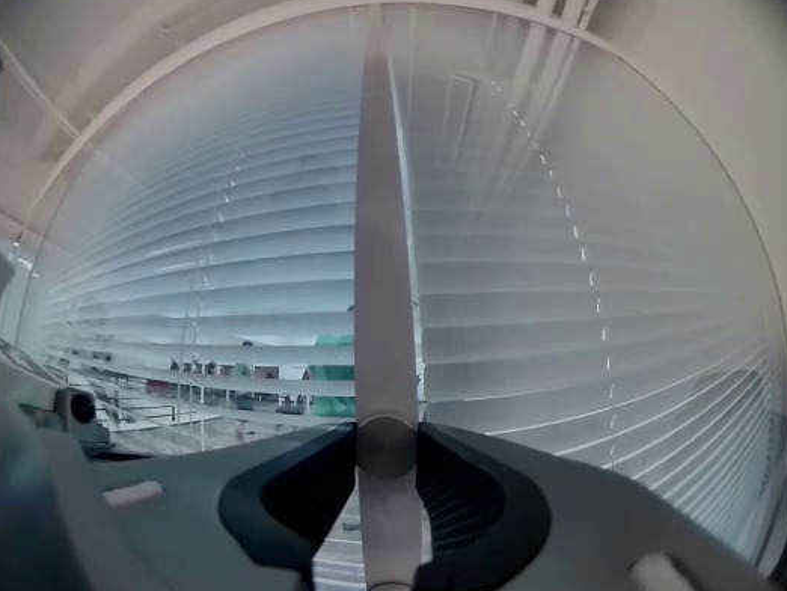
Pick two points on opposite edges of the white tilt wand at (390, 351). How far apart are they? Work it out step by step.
Physical span ≈ 2.7 cm
Edge pixels: (355, 352), (415, 351)
Span in the image = √((415 - 355)² + (352 - 351)²) = 60 px
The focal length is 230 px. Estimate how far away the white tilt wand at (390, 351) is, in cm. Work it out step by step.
Depth = focal length · physical span / span in the image = 230 · 2.7 / 60 = 10.3 cm
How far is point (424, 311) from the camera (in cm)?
15.5
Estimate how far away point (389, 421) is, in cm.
9.7
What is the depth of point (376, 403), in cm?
9.8
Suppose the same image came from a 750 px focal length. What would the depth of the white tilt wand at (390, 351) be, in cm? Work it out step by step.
Depth = focal length · physical span / span in the image = 750 · 2.7 / 60 = 33.8 cm
